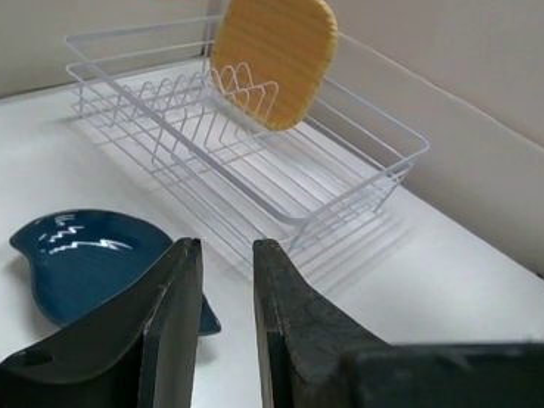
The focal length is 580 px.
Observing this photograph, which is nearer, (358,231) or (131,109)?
(358,231)

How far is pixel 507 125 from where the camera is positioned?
0.813m

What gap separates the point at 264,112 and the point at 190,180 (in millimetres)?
178

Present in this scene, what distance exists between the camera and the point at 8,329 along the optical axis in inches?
19.60

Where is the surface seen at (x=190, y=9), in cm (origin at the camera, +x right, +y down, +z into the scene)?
(-14.5, -34.6, 100.7)

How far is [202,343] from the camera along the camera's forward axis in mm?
550

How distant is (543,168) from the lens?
2.634ft

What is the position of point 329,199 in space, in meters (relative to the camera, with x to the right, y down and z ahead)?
(0.078, -0.007, 0.801)

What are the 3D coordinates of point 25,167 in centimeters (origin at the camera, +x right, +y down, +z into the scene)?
(-29.2, -4.4, 67.0)

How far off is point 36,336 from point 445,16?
668mm

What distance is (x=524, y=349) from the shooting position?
35 mm

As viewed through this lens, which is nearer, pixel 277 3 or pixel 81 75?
pixel 277 3

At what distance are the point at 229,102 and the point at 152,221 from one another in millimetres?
301

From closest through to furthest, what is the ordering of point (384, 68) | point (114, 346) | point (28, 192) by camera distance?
point (114, 346) < point (28, 192) < point (384, 68)

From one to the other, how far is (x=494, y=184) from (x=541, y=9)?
24.9cm

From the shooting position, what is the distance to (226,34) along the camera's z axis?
864 mm

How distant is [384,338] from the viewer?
625mm

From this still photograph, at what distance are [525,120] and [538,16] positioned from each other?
5.38 inches

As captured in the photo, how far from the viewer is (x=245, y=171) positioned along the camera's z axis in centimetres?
79.4

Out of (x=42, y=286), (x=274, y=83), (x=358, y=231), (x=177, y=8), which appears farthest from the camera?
(x=177, y=8)

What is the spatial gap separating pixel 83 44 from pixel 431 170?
1.869 feet

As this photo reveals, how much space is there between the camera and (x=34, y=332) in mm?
503

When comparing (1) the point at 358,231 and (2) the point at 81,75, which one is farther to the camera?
(2) the point at 81,75
